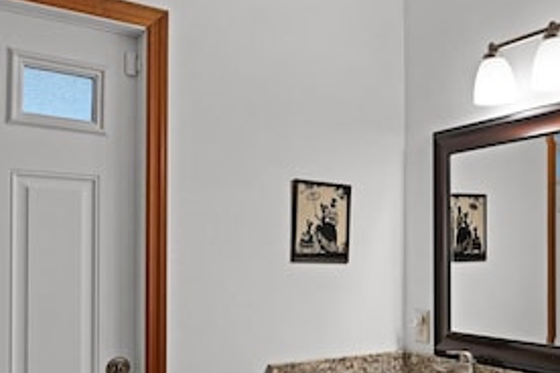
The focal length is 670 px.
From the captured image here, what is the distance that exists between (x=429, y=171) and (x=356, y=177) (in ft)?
0.88

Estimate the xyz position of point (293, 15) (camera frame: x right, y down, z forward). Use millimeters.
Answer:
(58, -576, 2372)

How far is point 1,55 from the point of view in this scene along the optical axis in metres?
1.97

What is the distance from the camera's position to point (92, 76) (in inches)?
82.2

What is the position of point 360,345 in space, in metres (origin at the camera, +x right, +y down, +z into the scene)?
(0.29, 0.58, 2.37)

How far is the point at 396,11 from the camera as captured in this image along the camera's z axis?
102 inches

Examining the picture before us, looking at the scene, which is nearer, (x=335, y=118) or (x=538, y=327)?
(x=538, y=327)

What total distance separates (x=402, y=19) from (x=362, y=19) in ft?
0.64

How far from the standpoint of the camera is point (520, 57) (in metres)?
2.09

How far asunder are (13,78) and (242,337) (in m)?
0.99

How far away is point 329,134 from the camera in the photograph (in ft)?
7.86

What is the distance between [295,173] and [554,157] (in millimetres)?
856

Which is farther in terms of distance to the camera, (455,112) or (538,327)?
(455,112)

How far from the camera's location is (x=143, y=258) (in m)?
2.04

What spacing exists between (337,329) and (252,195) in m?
0.56

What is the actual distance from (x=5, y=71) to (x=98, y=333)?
2.48ft

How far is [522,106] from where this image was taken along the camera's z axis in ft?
6.79

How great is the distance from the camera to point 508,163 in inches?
82.9

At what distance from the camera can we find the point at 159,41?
2.12m

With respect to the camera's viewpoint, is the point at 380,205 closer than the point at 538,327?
No

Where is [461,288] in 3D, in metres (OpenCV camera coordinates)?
(0.63, 0.35, 2.24)
